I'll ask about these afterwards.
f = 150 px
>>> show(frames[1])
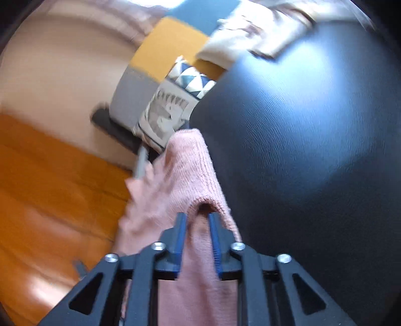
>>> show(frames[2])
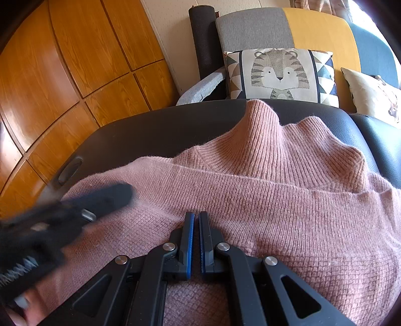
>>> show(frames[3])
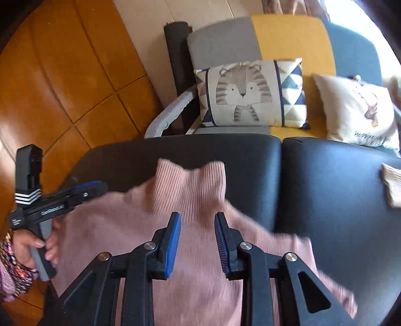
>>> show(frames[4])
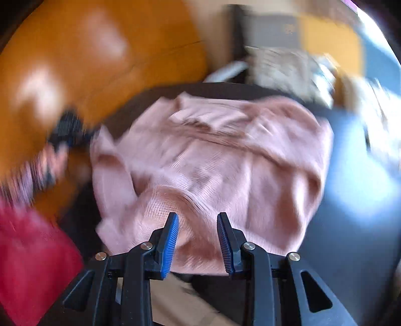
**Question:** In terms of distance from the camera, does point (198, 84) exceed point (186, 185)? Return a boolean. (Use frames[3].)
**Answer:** true

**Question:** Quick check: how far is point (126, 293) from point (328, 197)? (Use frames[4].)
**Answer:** 10.9 inches

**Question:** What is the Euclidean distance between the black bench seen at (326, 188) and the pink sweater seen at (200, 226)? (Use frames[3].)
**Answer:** 7.6 inches

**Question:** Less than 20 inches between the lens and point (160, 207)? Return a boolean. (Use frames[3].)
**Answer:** true

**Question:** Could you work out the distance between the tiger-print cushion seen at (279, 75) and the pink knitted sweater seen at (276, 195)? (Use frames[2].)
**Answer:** 23.2 inches

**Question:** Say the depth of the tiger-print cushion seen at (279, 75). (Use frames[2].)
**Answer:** 17.7 inches

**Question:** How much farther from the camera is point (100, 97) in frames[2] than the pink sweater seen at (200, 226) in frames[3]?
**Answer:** 16.0 inches

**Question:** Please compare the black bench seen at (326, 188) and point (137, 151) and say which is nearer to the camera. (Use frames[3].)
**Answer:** the black bench seen at (326, 188)

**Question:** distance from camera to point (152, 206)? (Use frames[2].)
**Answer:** 5.2 inches

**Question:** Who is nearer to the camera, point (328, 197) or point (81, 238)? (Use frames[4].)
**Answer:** point (328, 197)

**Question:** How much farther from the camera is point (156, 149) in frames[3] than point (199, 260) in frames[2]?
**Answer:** 12.2 inches

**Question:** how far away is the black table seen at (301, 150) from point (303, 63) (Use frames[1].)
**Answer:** 5.2 inches

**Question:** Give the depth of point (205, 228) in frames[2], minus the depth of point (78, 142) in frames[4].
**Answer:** -8.3 inches

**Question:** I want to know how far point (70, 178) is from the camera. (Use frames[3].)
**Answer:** 21.9 inches

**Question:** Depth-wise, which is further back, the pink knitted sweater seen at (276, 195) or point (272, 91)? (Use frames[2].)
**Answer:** point (272, 91)

